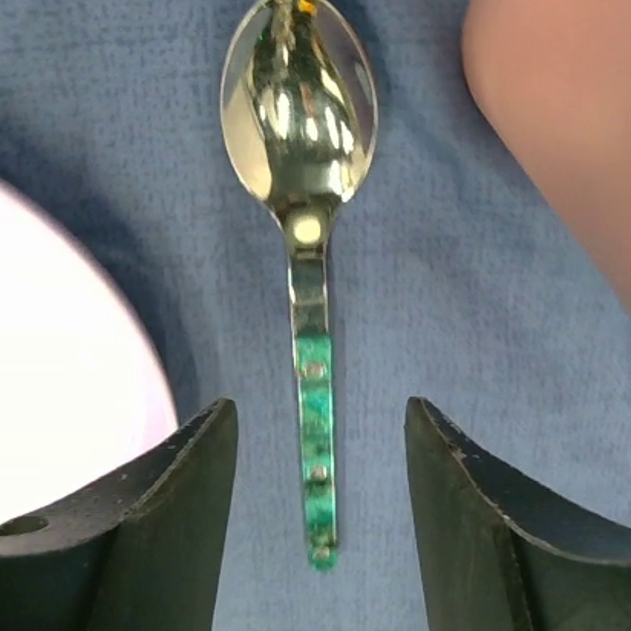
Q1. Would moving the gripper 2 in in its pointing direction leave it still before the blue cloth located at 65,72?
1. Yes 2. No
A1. 1

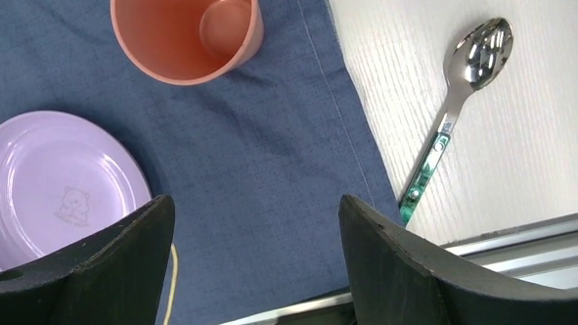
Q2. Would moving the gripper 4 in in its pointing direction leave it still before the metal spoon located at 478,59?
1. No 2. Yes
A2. 2

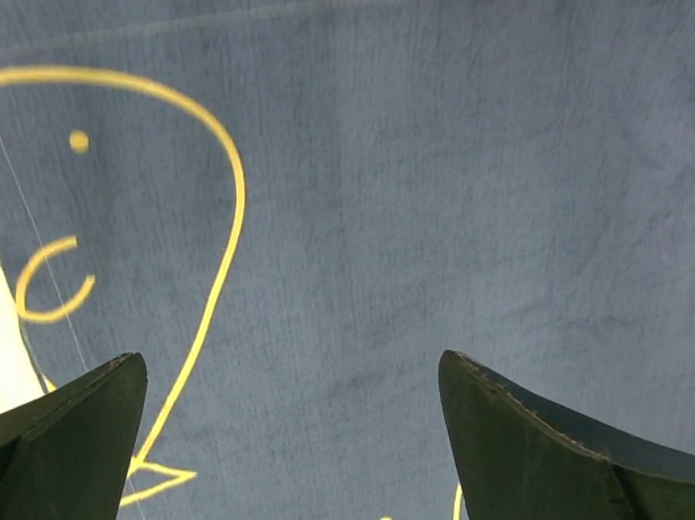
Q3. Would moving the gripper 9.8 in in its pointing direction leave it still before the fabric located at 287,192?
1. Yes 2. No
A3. 2

